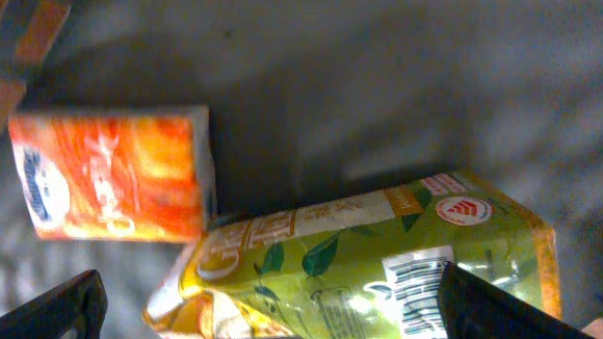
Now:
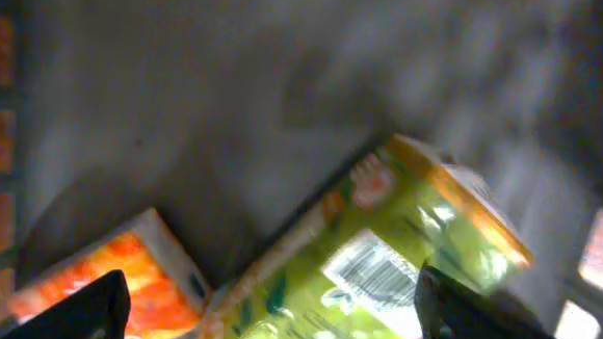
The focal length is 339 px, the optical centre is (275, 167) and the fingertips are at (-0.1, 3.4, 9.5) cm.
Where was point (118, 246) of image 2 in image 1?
[165, 126]
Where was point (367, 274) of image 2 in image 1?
[420, 285]
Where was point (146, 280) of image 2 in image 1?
[174, 173]
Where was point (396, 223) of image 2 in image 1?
[478, 253]
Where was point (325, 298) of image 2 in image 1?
[368, 287]
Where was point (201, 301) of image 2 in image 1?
[208, 217]
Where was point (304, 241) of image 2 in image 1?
[363, 220]
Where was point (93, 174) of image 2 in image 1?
[161, 38]
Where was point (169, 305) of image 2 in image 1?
[182, 208]
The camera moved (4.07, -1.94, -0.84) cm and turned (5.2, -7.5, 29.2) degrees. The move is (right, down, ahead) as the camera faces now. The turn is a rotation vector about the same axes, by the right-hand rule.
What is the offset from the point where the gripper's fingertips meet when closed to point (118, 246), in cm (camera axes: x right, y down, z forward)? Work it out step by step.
Match in image 1: (165, 126)
Lens distortion: small
Corrected for the turn = (165, 126) rotated by (-5.2, 7.5, -29.2) degrees = (212, 202)
Shift in x = 212 − 118 = 94 px
Pixels from centre = 212 − 275 = -63 px
Depth = (focal length × move right − pixels from centre × move ahead) ÷ shift = (339 × 4.07 − (-63) × (-0.84)) ÷ 94 = (1379.73 − 52.92) ÷ 94 = 1326.81 ÷ 94 = 14.1 cm
Right of the camera = (x − centre x) × depth ÷ focal length = (118 − 275) × 14.1 ÷ 339 = -6.5 cm
Down from the camera = (y − centre y) × depth ÷ focal length = (246 − 167) × 14.1 ÷ 339 = 3.3 cm
Offset = (right, down, depth) − fingertips = (-6.5, 3.3, 14.1) − (-0.1, 3.4, 9.5) = (-6.4, -0.1, 4.6) cm
Between the fingers? no
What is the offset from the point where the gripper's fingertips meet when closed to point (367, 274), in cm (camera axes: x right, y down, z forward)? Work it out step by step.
Match in image 1: (420, 285)
Lens distortion: small
Corrected for the turn = (420, 285) rotated by (-5.2, 7.5, -29.2) degrees = (532, 222)
Shift in x = 532 − 367 = 165 px
Pixels from centre = 532 − 275 = 257 px
Depth = (focal length × move right − pixels from centre × move ahead) ÷ shift = (339 × 4.07 − 257 × (-0.84)) ÷ 165 = (1379.73 − (-215.88)) ÷ 165 = 1595.61 ÷ 165 = 9.7 cm
Right of the camera = (x − centre x) × depth ÷ focal length = (367 − 275) × 9.7 ÷ 339 = 2.6 cm
Down from the camera = (y − centre y) × depth ÷ focal length = (274 − 167) × 9.7 ÷ 339 = 3.1 cm
Offset = (right, down, depth) − fingertips = (2.6, 3.1, 9.7) − (-0.1, 3.4, 9.5) = (2.7, -0.3, 0.2) cm
Between the fingers? maybe
